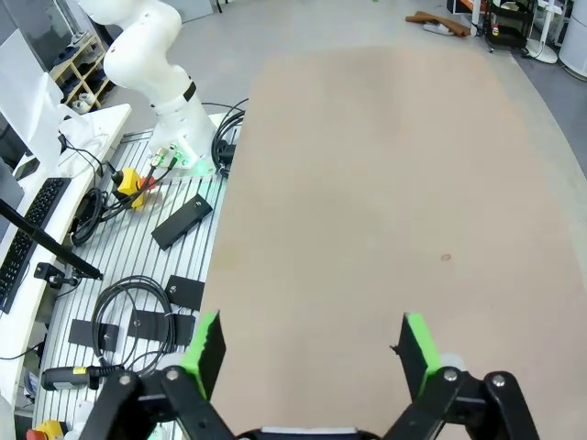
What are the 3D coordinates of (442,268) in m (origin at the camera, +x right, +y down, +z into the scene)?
(0.201, 0.049, 0.395)

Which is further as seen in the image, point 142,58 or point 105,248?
point 105,248

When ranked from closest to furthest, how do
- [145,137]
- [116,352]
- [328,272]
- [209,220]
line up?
1. [328,272]
2. [116,352]
3. [209,220]
4. [145,137]

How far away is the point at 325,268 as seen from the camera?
44.0cm

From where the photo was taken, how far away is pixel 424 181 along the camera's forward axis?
1.526ft

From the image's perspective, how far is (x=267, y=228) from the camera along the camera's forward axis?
49.5 cm

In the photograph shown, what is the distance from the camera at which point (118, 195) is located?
732 millimetres

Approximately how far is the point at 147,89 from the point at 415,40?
2.085m

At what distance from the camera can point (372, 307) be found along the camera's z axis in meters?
0.396

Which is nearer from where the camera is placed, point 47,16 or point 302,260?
point 302,260

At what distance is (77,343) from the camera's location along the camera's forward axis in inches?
23.87

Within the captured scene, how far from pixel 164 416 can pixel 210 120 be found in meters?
0.772

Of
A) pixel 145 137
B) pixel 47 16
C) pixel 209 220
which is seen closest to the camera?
pixel 209 220

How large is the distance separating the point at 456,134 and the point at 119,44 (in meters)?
0.610

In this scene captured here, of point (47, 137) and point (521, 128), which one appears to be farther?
point (47, 137)

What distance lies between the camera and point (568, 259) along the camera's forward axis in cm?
33.9

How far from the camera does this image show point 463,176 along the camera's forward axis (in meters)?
0.450

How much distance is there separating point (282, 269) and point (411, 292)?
17.4 cm

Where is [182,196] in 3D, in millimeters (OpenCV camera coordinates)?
(-245, -78, 764)

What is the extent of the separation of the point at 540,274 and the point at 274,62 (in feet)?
2.316

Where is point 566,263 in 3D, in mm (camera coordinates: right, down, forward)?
(384, 46, 338)

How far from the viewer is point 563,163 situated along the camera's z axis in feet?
3.993

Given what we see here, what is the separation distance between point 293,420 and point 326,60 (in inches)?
27.64
